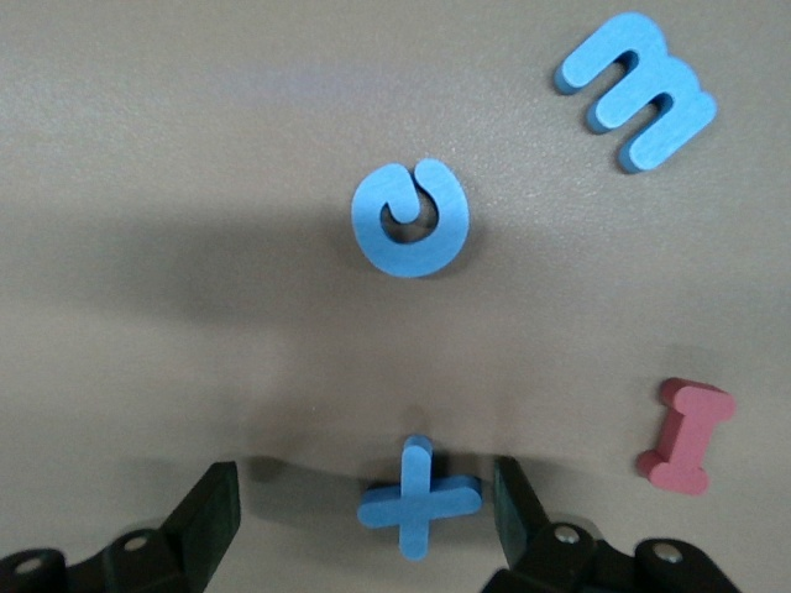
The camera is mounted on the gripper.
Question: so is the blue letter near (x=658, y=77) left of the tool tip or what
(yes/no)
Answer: no

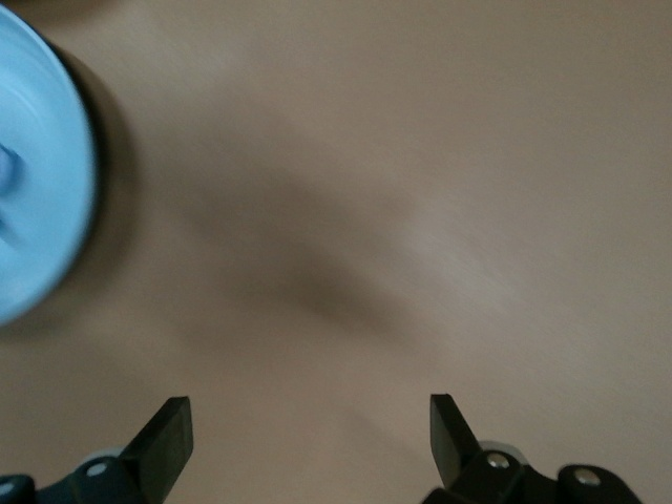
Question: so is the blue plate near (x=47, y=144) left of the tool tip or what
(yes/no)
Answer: yes

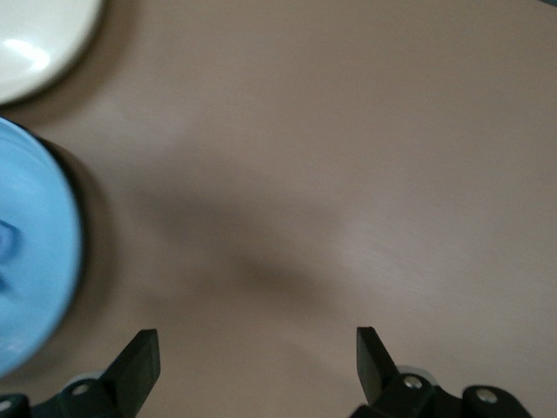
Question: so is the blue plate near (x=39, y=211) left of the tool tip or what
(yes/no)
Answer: yes

